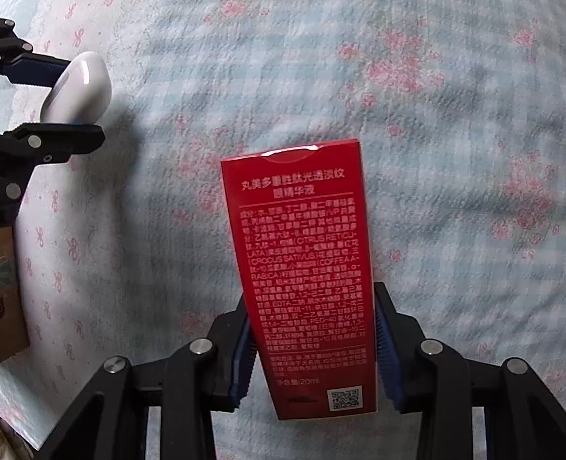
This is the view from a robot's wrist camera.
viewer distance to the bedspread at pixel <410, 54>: 12 cm.
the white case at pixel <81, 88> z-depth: 11 cm.
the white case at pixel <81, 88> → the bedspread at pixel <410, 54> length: 16 cm.
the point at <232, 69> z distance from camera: 13 cm.
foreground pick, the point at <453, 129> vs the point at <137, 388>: The point at <137, 388>.
